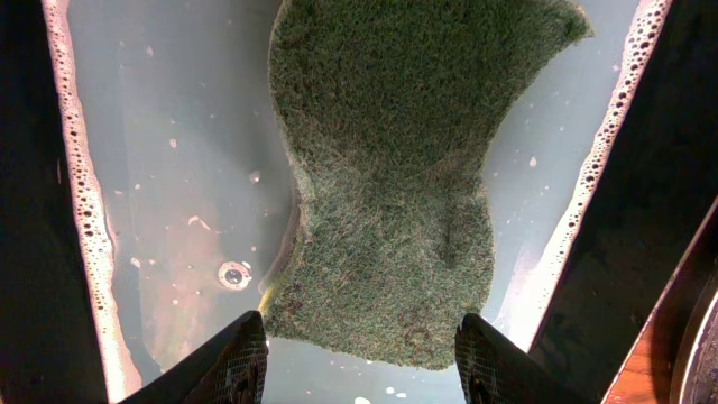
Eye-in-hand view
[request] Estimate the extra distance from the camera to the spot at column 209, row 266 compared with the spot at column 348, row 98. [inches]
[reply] 1.6 inches
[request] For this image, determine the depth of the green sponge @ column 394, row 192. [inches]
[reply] 4.0 inches
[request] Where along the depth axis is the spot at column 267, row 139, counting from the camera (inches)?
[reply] 4.5 inches
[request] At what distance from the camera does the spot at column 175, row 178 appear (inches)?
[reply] 4.6 inches
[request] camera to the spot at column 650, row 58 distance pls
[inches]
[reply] 4.2 inches
